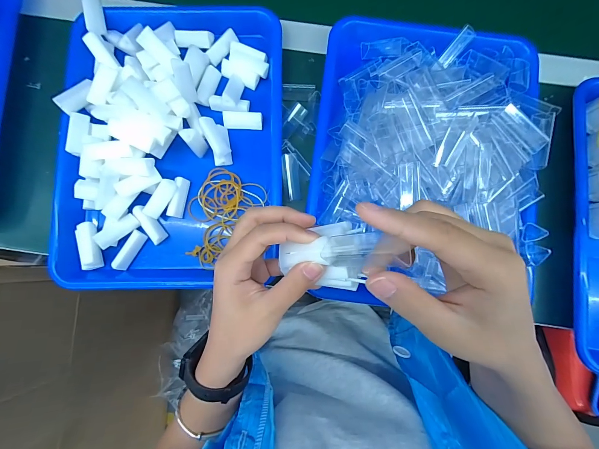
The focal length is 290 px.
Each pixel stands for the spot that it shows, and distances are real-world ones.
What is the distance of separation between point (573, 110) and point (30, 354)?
2.638 ft

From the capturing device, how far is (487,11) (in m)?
0.713

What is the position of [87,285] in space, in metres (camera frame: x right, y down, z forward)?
(-0.239, 0.069, 0.327)

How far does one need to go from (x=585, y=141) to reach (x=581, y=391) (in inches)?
24.91

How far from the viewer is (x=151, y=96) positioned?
11.91 inches

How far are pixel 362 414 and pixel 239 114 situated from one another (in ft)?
1.107

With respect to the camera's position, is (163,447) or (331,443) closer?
(331,443)

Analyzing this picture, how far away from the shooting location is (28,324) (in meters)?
0.433

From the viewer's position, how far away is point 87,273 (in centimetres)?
32.9

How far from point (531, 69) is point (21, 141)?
62.0 cm

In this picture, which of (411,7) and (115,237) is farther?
(411,7)

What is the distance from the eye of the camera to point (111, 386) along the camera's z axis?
0.590 metres

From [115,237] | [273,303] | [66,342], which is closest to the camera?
[273,303]

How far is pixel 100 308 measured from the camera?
579mm

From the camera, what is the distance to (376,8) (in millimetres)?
855

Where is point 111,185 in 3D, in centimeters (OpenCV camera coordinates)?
(-19.6, -4.1, 30.2)

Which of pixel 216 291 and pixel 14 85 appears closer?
pixel 216 291

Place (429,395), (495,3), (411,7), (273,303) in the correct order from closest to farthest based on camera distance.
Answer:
(273,303), (429,395), (495,3), (411,7)

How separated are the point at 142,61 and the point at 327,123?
0.224m

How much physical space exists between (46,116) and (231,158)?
24.7cm

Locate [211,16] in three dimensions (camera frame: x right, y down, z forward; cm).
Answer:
(-10.7, -25.3, 35.2)

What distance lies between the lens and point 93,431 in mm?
548

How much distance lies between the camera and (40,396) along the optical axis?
1.501 ft
